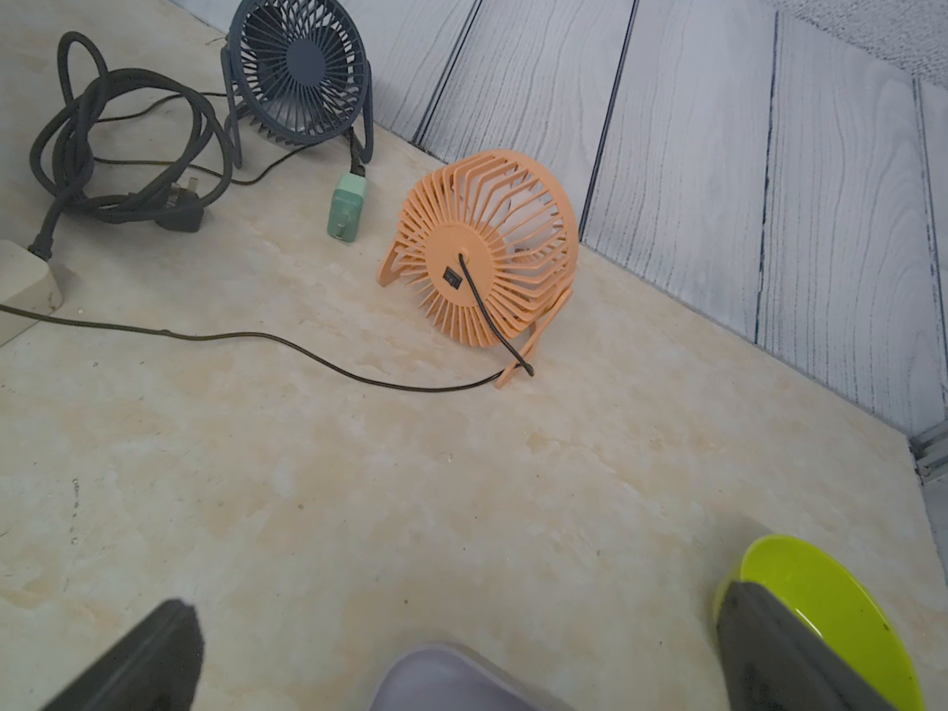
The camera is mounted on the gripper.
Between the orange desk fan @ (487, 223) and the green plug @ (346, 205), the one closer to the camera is the orange desk fan.
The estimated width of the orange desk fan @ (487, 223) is 13.6 cm.
